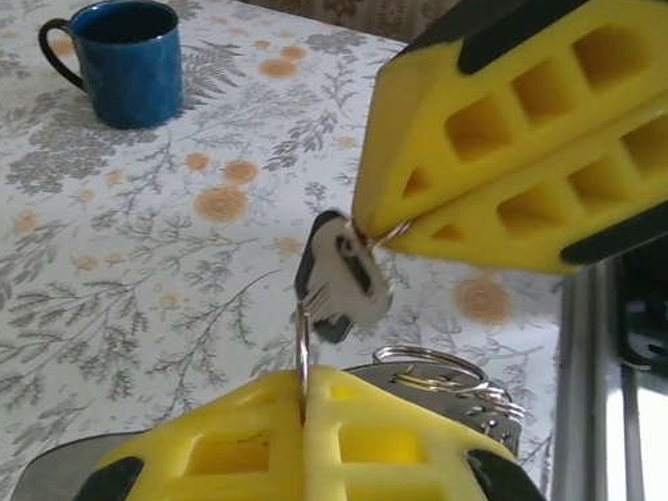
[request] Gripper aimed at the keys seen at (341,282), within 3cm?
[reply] yes
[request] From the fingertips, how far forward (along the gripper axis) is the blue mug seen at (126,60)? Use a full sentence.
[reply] Along the gripper's pointing direction, the blue mug seen at (126,60) lies ahead of the fingertips by 34.8cm.
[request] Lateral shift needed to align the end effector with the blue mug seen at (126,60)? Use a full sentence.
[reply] Relative to the jaws, the side-to-side position of the blue mug seen at (126,60) is 13.6cm left.
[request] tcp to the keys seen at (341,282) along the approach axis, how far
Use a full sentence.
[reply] Looking down the gripper's axis, the fingertips are behind the keys seen at (341,282) by 2.5cm.
